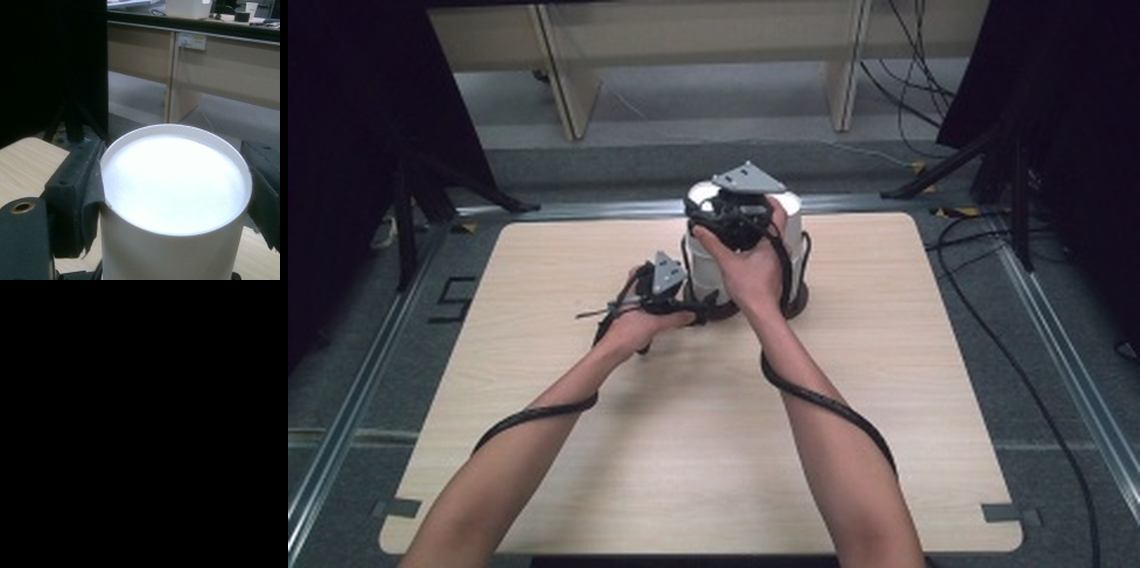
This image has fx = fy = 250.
Please report the distance between the lens and the top cup at [175, 188]. -> 0.084 m
What is the distance between the top cup at [175, 188] and the spot at [184, 186], measured point to point? -> 0.003 m
Check whether the spot at [135, 239] lies at a greater depth than the spot at [126, 18]. Answer yes or no. -> no
